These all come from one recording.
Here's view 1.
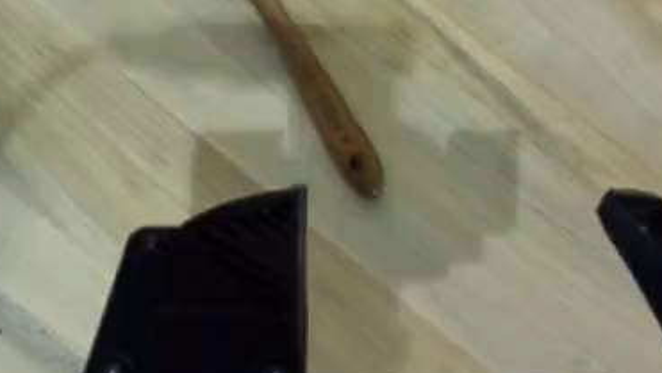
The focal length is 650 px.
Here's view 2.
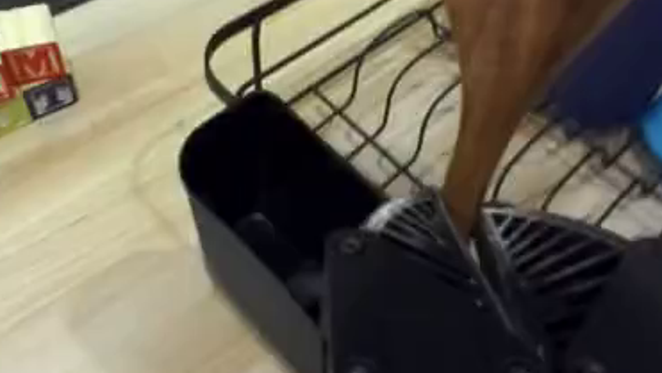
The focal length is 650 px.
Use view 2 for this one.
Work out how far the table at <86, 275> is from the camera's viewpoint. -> 349 mm
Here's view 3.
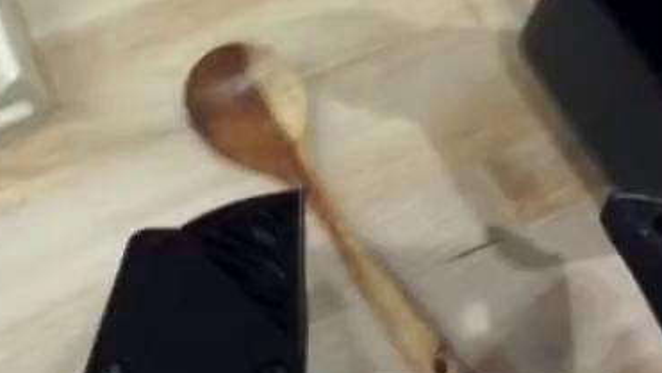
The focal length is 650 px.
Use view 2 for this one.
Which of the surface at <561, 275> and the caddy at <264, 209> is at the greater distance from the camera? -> the caddy at <264, 209>
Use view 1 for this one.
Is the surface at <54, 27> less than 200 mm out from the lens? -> no
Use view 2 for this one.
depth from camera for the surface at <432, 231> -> 170 mm
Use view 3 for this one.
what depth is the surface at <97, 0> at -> 414 mm
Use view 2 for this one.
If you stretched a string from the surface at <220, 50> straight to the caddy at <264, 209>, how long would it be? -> 157 mm
